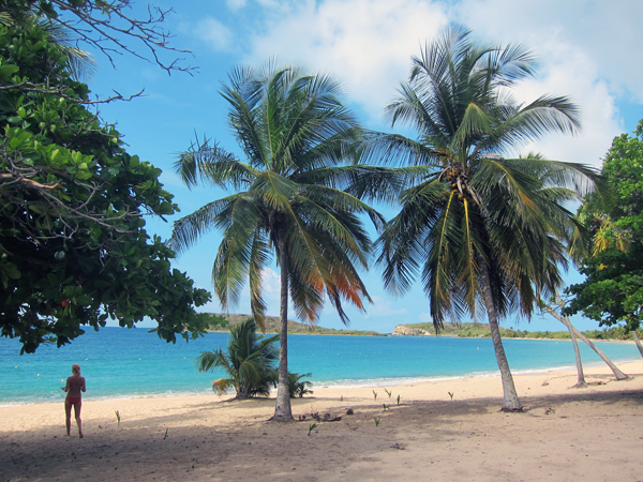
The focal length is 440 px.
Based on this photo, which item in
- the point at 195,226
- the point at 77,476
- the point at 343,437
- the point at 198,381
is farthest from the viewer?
the point at 198,381

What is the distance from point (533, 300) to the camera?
392 inches

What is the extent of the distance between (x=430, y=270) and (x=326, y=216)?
3.10 meters

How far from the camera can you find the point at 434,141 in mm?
9984

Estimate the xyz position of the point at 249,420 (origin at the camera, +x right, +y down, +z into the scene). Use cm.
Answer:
(-158, 392, 964)

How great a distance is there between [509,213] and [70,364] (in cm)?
3822

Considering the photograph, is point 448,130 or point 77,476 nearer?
point 77,476

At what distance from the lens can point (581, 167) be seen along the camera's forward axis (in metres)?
8.95

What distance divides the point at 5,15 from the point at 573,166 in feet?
32.6

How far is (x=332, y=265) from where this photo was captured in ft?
29.6

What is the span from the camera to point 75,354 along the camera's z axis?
156 feet

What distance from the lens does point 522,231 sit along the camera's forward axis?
9.02 m

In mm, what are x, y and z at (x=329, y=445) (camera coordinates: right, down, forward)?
(123, 3113, 6727)

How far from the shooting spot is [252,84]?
31.4 feet

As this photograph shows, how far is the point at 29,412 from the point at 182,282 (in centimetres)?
1038

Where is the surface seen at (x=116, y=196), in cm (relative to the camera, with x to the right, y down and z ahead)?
(-221, -48, 476)

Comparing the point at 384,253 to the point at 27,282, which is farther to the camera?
the point at 384,253

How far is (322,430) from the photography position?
808cm

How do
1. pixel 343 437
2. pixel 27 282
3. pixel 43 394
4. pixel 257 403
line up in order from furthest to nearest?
pixel 43 394 → pixel 257 403 → pixel 343 437 → pixel 27 282

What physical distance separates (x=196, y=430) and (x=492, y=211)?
7486mm

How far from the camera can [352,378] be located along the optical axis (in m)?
28.5

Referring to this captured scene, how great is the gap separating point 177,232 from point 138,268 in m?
5.10

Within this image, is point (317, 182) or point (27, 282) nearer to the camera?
point (27, 282)
